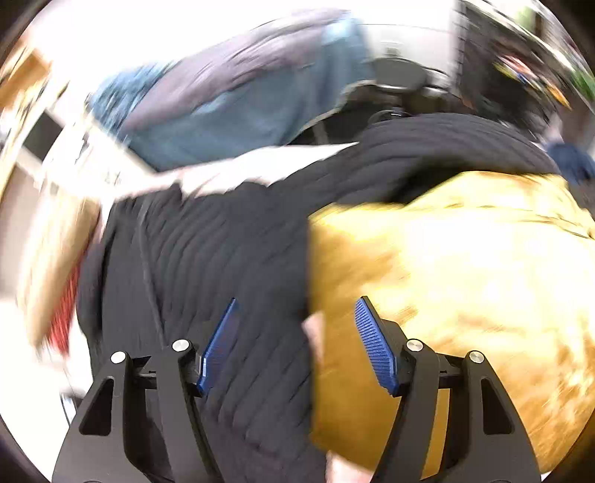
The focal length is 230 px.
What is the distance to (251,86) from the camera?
2.181 feet

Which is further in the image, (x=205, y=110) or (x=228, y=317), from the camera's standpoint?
(x=205, y=110)

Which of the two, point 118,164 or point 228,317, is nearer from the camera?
point 228,317

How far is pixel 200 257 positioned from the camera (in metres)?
0.285

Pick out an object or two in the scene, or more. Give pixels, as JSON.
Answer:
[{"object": "mustard-yellow garment", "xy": [465, 282]}]

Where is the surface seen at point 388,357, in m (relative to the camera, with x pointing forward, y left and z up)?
(0.069, -0.032, -0.041)

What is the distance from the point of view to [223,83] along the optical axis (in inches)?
26.28

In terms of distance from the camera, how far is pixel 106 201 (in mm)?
616

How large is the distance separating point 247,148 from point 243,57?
1.732 ft

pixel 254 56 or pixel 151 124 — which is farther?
pixel 151 124

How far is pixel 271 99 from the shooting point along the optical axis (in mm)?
721

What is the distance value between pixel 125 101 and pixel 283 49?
1.322 metres

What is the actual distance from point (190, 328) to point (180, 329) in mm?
21

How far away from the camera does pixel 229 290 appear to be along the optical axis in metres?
0.266

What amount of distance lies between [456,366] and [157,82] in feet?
6.277

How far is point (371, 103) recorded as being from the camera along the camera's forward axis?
3.968ft

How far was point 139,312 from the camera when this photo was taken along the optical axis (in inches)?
12.22

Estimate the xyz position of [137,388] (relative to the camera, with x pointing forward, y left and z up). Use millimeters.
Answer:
(55, 57, -53)
